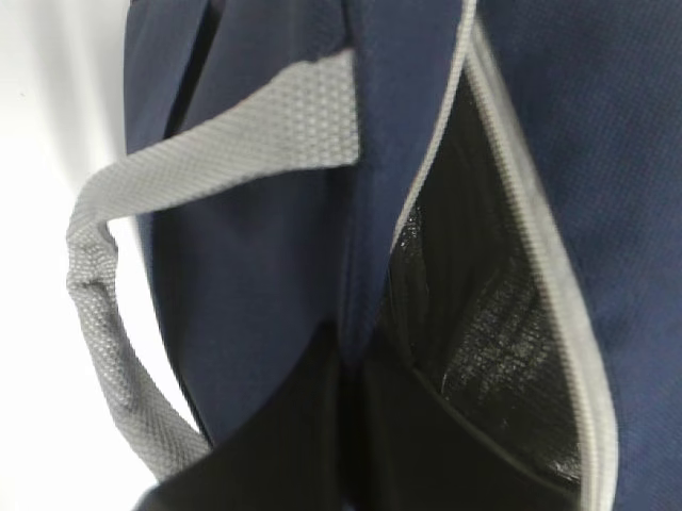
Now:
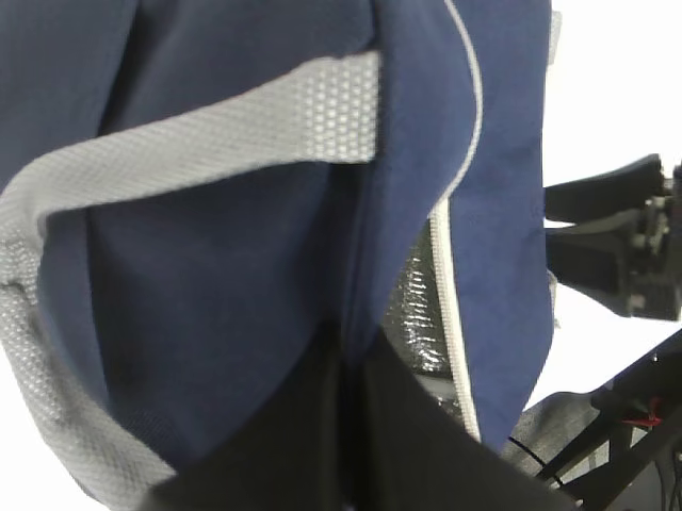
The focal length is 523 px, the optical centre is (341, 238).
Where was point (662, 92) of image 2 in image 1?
out of view
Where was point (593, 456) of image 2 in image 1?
out of view
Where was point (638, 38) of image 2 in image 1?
out of view
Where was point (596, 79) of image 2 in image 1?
out of view
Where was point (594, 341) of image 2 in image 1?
out of view
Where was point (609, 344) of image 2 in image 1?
out of view
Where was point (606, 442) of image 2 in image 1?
out of view
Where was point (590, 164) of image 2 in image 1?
out of view
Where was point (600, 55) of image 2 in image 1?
out of view
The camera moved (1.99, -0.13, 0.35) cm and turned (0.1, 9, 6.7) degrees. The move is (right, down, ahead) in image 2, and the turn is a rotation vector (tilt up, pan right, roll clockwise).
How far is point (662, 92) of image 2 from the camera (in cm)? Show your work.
Same point in image 1: out of view, so can't triangulate
Estimated depth ≈ 45.3 cm
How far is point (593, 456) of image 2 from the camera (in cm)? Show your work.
Same point in image 1: out of view, so can't triangulate
Estimated depth ≈ 147.4 cm
